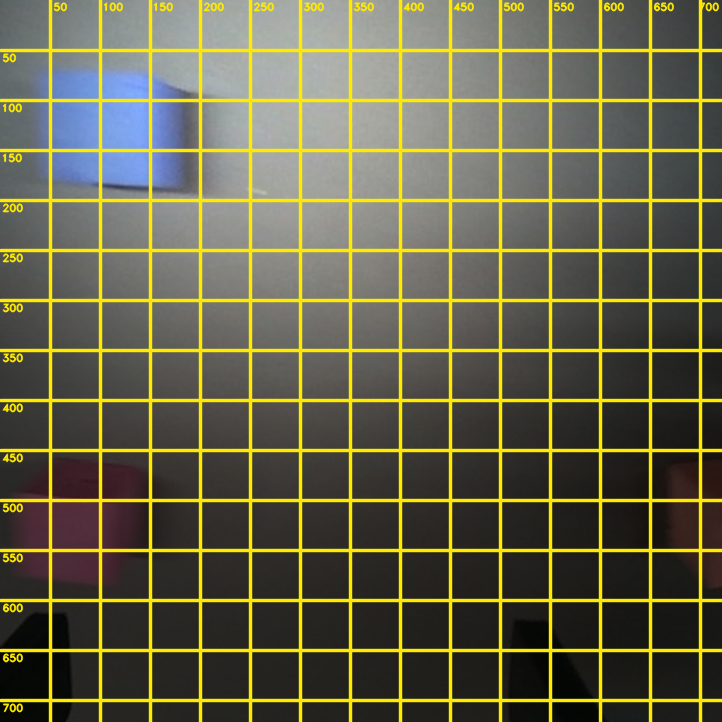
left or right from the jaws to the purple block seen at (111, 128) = left
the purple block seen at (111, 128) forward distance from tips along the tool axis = 25.8 cm
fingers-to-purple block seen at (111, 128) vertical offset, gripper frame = 17.7 cm up
